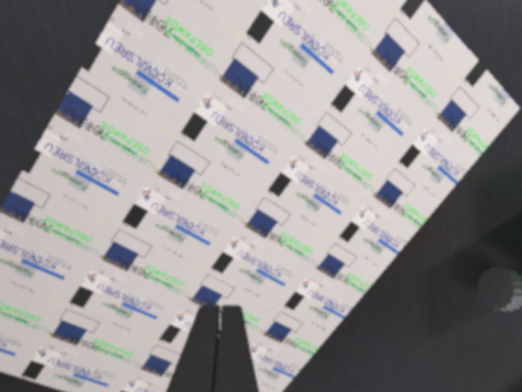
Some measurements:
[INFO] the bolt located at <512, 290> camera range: 25.6 centimetres
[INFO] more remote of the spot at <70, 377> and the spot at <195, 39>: the spot at <70, 377>
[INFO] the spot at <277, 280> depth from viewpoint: 24.0 centimetres
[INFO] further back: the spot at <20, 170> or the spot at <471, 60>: the spot at <471, 60>
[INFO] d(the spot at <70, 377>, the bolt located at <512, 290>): 28.5 centimetres
